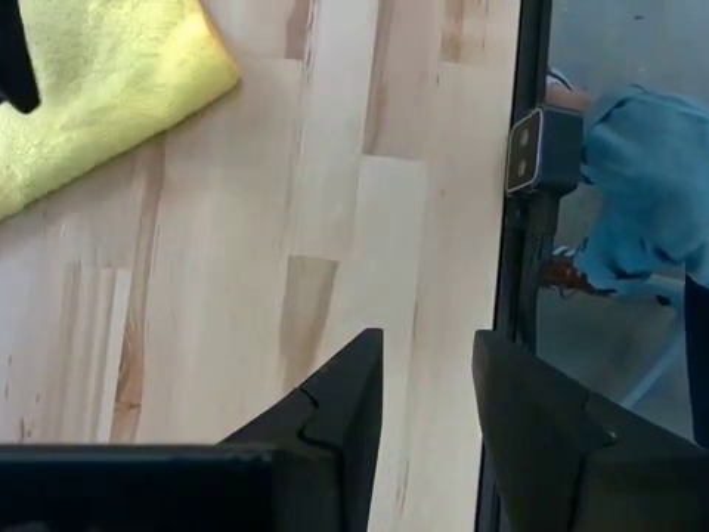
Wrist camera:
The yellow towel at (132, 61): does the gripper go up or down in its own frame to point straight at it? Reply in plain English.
In the gripper's frame, pointing straight at the yellow towel at (132, 61) requires the gripper to move up.
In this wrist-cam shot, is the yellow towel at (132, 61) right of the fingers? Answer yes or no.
no
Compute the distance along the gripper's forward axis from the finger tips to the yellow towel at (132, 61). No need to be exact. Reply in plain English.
For the fingertips to be even with the yellow towel at (132, 61), the arm must advance 22 centimetres.
